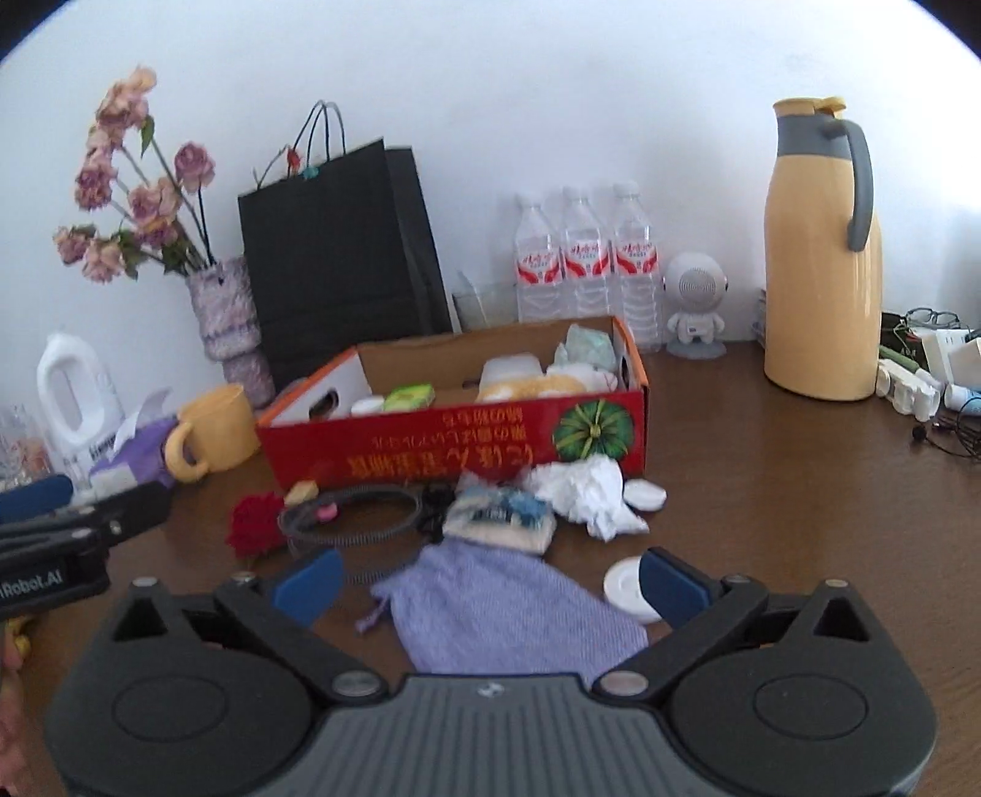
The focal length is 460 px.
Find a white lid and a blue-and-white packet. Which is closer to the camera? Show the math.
White lid: pixel (622, 582), depth ≈ 23.5 cm
Blue-and-white packet: pixel (499, 518), depth ≈ 28.1 cm
Compare the depths: 23.5 < 28.1
Answer: white lid
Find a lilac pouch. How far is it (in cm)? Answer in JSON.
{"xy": [515, 604], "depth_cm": 24.0}
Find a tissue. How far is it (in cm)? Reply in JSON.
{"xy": [582, 491], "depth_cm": 28.0}
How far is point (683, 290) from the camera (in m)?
0.512
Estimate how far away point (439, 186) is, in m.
0.567
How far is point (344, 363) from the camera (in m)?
0.538
